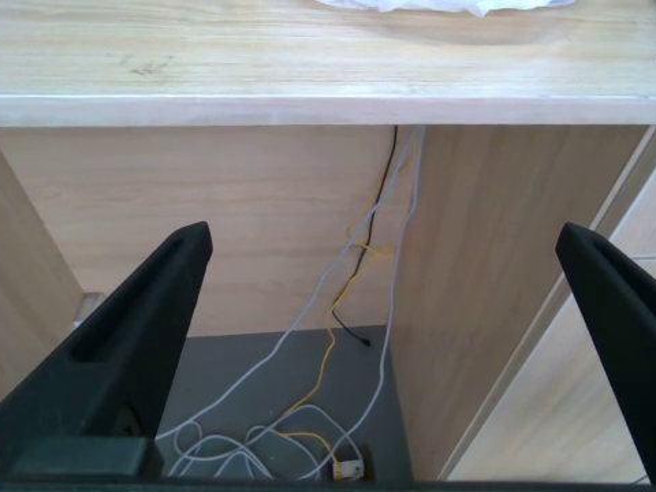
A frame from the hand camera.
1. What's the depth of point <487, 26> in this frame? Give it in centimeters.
Looks like 33 cm.
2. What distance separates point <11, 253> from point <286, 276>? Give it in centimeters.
Roughly 53 cm.
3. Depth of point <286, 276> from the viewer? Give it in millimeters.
Looks like 1086 mm.
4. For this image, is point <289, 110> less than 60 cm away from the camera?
yes
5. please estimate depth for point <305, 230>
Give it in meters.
The camera is 0.98 m from point <305, 230>.
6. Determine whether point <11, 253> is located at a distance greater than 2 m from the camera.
no
